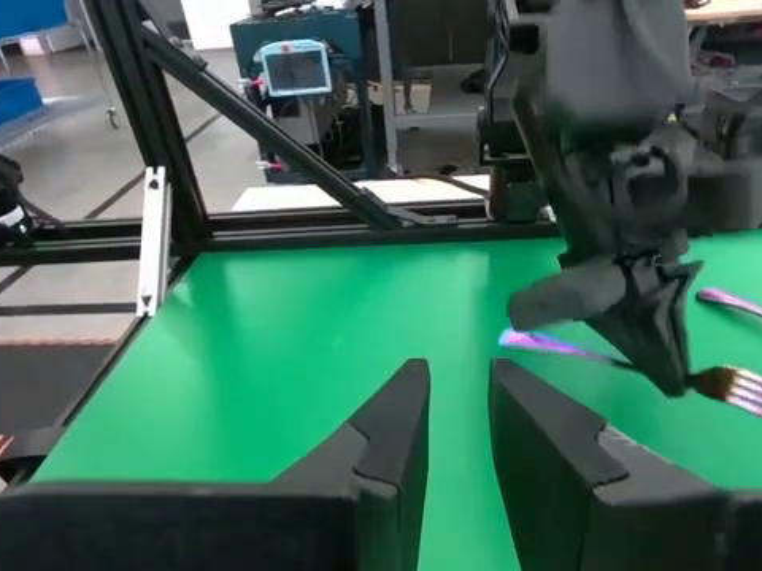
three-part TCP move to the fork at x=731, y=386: 6 inches right, 4 inches down and 6 inches forward
